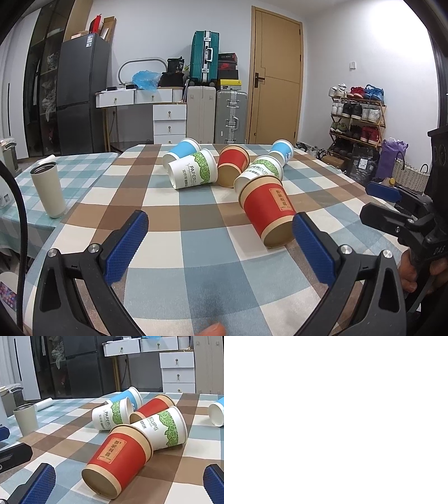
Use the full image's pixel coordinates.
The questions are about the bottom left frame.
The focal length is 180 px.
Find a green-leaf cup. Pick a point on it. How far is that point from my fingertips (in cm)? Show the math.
Where the fingertips would meet: at (130, 465), depth ≈ 12.9 cm
Green-leaf cup: at (162, 427), depth ≈ 28.1 cm
Forward = object depth − fingertip depth = 28.1 − 12.9 = 15.2 cm
Right of the fingertips ≈ 5.2 cm
Down from the fingertips ≈ -1.9 cm
Straight-line distance = √(forward² + right² + down²) = √(15.2² + 5.2² + (-1.9)²) = 16.2 cm
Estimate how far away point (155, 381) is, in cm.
220.3
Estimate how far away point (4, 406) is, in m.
1.015
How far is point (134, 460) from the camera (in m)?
0.223
